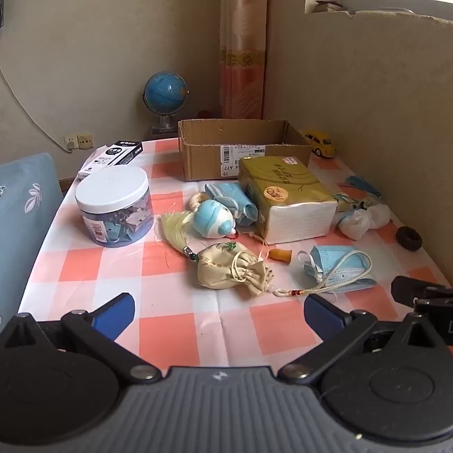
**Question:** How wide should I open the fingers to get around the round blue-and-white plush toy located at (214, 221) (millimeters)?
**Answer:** Measured across, the round blue-and-white plush toy located at (214, 221) comes to 49 millimeters.

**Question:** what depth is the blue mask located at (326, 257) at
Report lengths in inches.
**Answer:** The blue mask located at (326, 257) appears at a camera distance of 10.2 inches.

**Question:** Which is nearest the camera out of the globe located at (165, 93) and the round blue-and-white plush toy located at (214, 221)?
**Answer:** The nearer to the camera, of the globe located at (165, 93) and the round blue-and-white plush toy located at (214, 221), is the round blue-and-white plush toy.

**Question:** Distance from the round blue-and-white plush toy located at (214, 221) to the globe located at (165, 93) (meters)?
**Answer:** The straight-line distance between the globe located at (165, 93) and the round blue-and-white plush toy located at (214, 221) is 0.957 meters.

